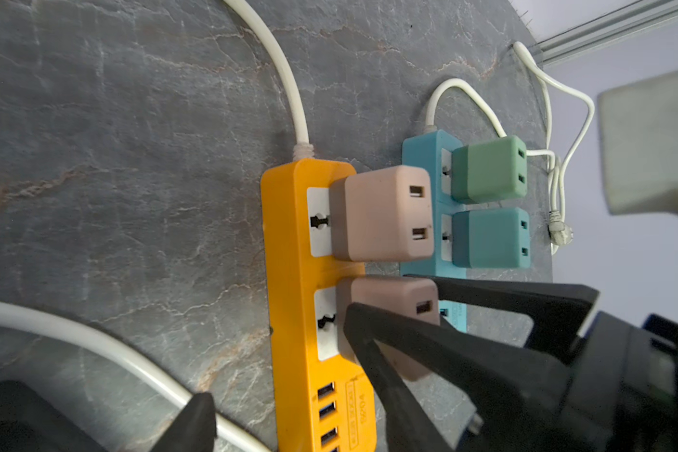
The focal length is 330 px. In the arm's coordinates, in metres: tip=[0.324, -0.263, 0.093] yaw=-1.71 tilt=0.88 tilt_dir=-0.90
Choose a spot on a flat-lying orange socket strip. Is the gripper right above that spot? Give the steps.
Flat-lying orange socket strip: at (284, 292)
Going straight down, the gripper lands at: (185, 358)
Gap right in the picture ≈ 0.045 m
Gap up in the picture ≈ 0.027 m
Picture right, in the arm's axes = (cos(yaw), sin(yaw)) = (cos(-1.71), sin(-1.71)) = (-0.139, -0.990)
Picture up, in the arm's axes = (-sin(yaw), cos(yaw)) = (0.990, -0.139)
Move = gap right × picture right + gap up × picture up = 0.045 × (-0.139, -0.990) + 0.027 × (0.990, -0.139) = (0.020, -0.048) m
Goal = tip + move = (0.324, -0.263) + (0.020, -0.048) = (0.344, -0.311) m
Distance to move = √(0.020² + (-0.048)²) = 0.052 m
Lined up (within 0.02 m)? 0.052 ≥ 0.02, so no
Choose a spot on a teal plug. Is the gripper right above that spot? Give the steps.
Teal plug: at (489, 237)
Going straight down, the gripper lands at: (185, 358)
Gap right in the picture ≈ 0.196 m
Gap up in the picture ≈ 0.061 m
Picture right, in the arm's axes = (cos(yaw), sin(yaw)) = (cos(-1.71), sin(-1.71)) = (-0.139, -0.990)
Picture up, in the arm's axes = (-sin(yaw), cos(yaw)) = (0.990, -0.139)
Move = gap right × picture right + gap up × picture up = 0.196 × (-0.139, -0.990) + 0.061 × (0.990, -0.139) = (0.033, -0.203) m
Goal = tip + move = (0.324, -0.263) + (0.033, -0.203) = (0.357, -0.466) m
Distance to move = √(0.033² + (-0.203)²) = 0.206 m
Lined up (within 0.02 m)? 0.206 ≥ 0.02, so no
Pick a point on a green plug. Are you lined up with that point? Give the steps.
Green plug: at (487, 170)
Going straight down, the gripper lands at: (185, 358)
Gap right in the picture ≈ 0.197 m
Gap up in the picture ≈ 0.107 m
Picture right, in the arm's axes = (cos(yaw), sin(yaw)) = (cos(-1.71), sin(-1.71)) = (-0.139, -0.990)
Picture up, in the arm's axes = (-sin(yaw), cos(yaw)) = (0.990, -0.139)
Move = gap right × picture right + gap up × picture up = 0.197 × (-0.139, -0.990) + 0.107 × (0.990, -0.139) = (0.079, -0.210) m
Goal = tip + move = (0.324, -0.263) + (0.079, -0.210) = (0.403, -0.473) m
Distance to move = √(0.079² + (-0.210)²) = 0.224 m
Lined up (within 0.02 m)? 0.224 ≥ 0.02, so no
